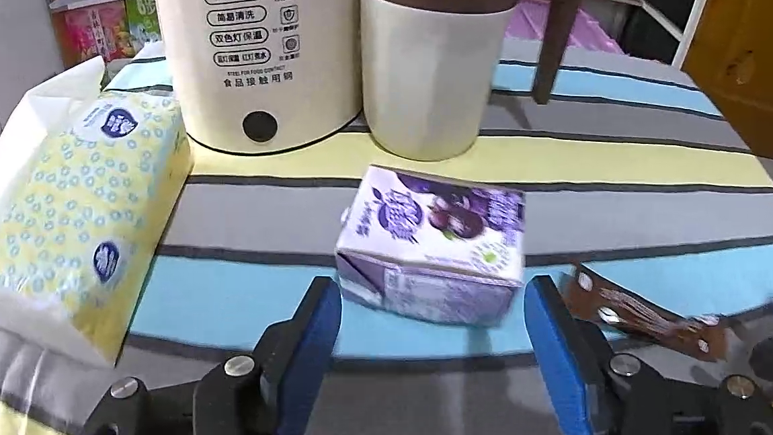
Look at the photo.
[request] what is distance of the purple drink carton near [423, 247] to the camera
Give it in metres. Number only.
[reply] 0.157
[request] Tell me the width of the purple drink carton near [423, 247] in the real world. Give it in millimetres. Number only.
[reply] 71
